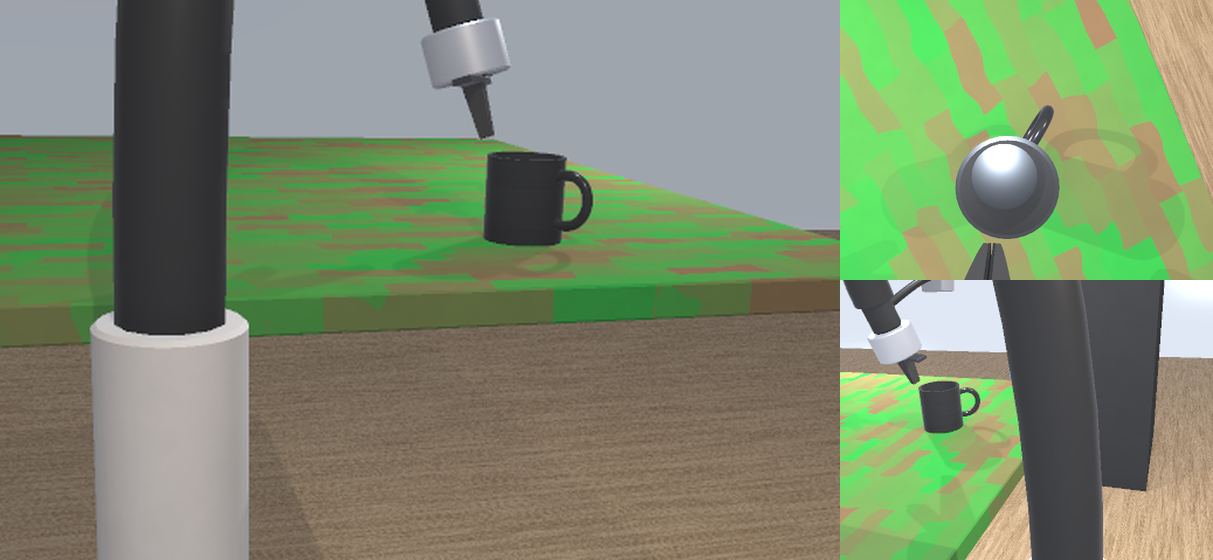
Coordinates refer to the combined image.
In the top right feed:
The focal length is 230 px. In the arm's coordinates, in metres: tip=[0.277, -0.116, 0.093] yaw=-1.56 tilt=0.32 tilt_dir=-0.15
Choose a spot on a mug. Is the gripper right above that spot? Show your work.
Mug: pixel (1009, 183)
Where the gripper would land: (994, 213)
Gap right in the image ~ 0.016 m
Gap up in the image ~ 0.033 m
Image right, in the arm's axes = (cos(yaw), sin(yaw)) = (cos(-1.56), sin(-1.56)) = (0.011, -1.000)
Image up, in the arm's axes = (-sin(yaw), cos(yaw)) = (1.000, 0.011)
Move = gap right * image right + gap up * image up = 0.016 * (0.011, -1.000) + 0.033 * (1.000, 0.011) = (0.033, -0.016) m
Goal = tip + move = (0.277, -0.116) + (0.033, -0.016) = (0.310, -0.132) m
Distance to move = sqrt(0.033**2 + (-0.016)**2) = 0.037 m
Lined up (within 0.02 m)? 0.037 >= 0.02, so no
